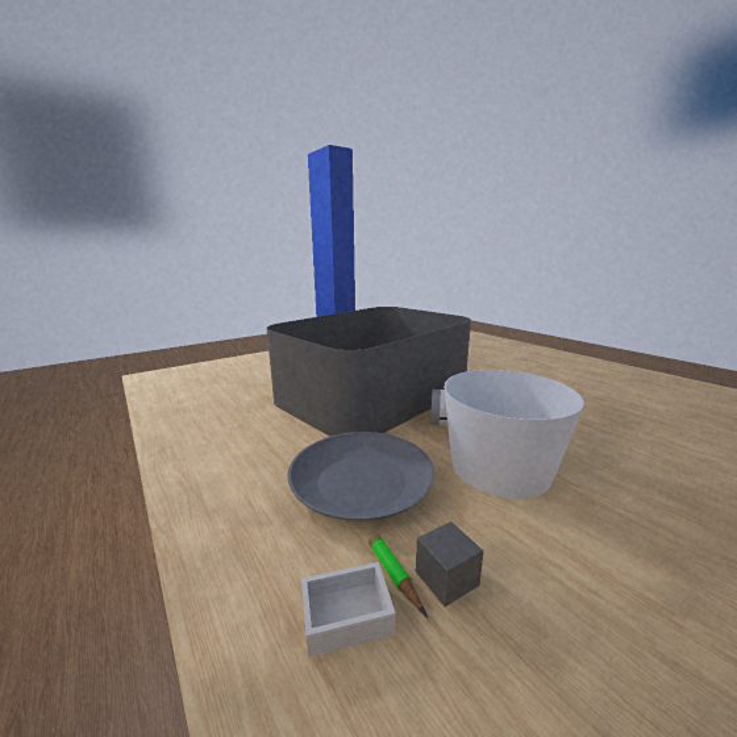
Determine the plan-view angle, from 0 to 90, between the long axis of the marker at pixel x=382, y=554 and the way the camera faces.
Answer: Roughly 27 deg.
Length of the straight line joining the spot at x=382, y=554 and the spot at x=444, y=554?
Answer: Roughly 0.071 m.
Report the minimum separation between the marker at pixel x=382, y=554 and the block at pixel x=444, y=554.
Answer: Roughly 0.013 m.
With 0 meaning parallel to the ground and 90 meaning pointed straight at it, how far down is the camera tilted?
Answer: Roughly 19 deg.
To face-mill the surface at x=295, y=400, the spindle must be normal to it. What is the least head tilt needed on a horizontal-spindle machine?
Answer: Roughly 0 deg.
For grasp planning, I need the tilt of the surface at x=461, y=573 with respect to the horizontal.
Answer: Roughly 90 deg.
